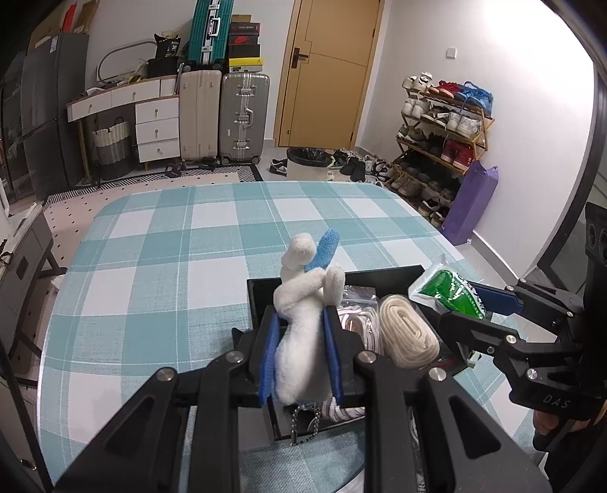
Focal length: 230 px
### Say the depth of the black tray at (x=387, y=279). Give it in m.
0.218

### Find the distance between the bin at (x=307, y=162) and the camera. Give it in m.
1.110

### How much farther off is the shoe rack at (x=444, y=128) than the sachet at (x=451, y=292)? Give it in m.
0.976

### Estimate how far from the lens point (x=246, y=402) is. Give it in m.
0.066

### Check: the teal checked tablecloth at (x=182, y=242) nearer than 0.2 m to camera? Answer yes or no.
No

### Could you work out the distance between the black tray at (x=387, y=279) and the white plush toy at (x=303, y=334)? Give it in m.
0.141

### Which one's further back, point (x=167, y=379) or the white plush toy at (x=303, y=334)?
white plush toy at (x=303, y=334)

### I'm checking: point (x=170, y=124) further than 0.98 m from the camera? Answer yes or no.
Yes

